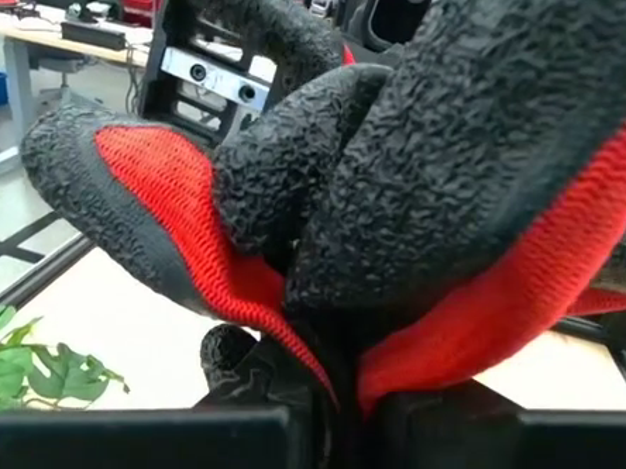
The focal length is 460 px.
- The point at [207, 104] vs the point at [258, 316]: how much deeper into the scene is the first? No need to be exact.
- 0.11 m
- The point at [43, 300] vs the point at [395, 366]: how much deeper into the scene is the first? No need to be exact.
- 0.44 m
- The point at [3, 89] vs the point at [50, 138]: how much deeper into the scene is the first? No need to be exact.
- 2.83 m
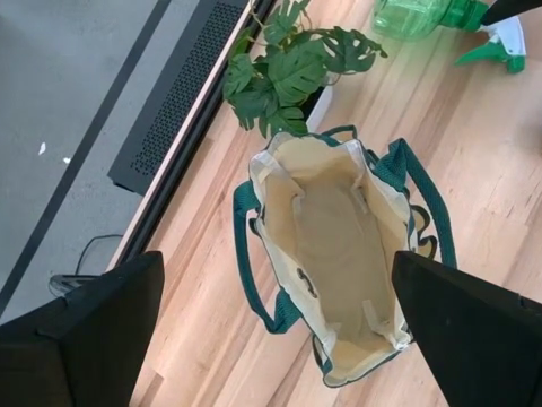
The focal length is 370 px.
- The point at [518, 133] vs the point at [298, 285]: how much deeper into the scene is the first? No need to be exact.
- 0.10 m
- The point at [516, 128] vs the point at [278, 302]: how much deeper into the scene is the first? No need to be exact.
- 0.12 m
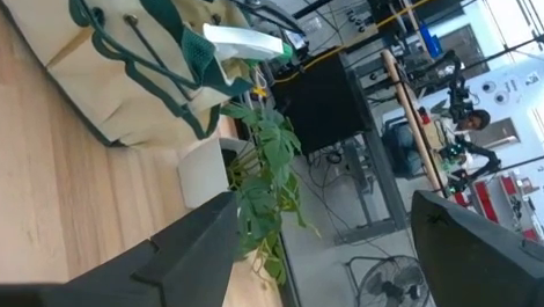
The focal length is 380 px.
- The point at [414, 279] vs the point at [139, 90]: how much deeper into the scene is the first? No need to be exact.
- 2.14 m
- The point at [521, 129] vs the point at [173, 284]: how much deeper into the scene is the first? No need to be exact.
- 3.18 m
